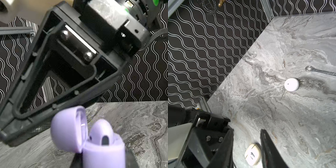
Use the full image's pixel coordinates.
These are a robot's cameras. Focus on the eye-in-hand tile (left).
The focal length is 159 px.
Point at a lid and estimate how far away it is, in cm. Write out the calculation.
Location: (66, 130)
Opposite edges: (50, 132), (87, 128)
Size in pixels = sqrt((87 - 50)**2 + (132 - 128)**2) = 37 px
True size ~ 1.9 cm
Depth = focal length * true size / size in pixels = 159 * 1.9 / 37 = 8.2 cm
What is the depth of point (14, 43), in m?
0.776
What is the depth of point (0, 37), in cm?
70.8
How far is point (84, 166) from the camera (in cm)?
7.1
